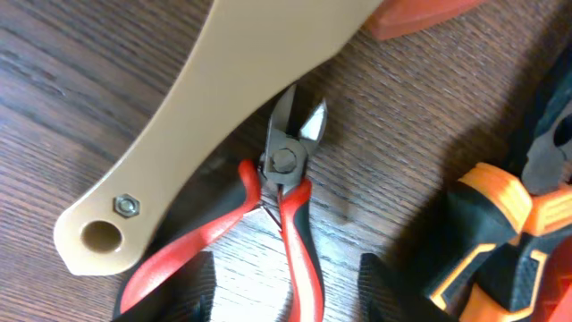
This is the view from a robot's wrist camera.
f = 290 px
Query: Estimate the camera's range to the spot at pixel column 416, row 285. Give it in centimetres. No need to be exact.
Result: Approximately 10 centimeters.
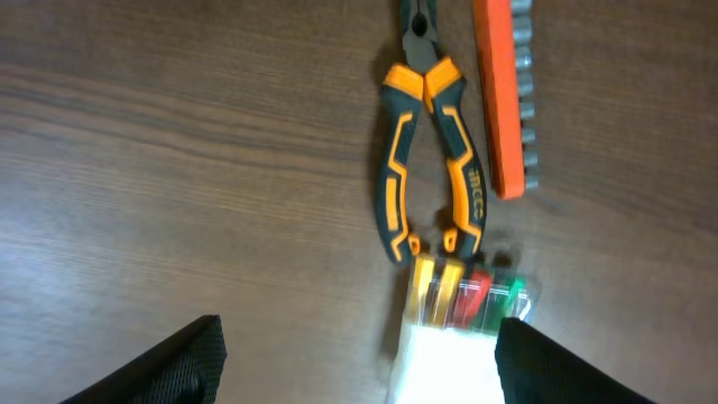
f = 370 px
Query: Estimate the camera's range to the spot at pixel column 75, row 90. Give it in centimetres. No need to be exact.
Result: Approximately 20 centimeters.
